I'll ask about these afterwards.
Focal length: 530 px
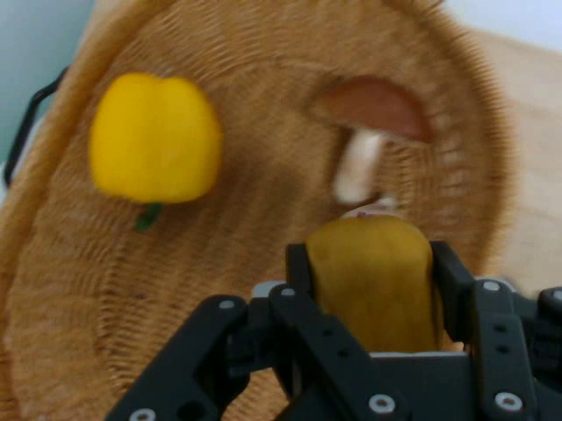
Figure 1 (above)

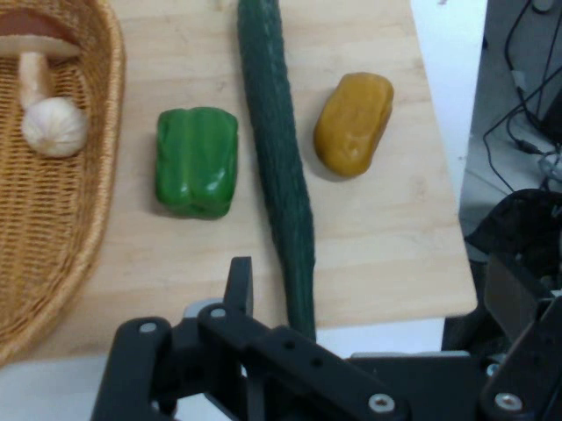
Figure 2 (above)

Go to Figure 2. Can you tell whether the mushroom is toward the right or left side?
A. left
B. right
A.
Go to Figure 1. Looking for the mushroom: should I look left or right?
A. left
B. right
B.
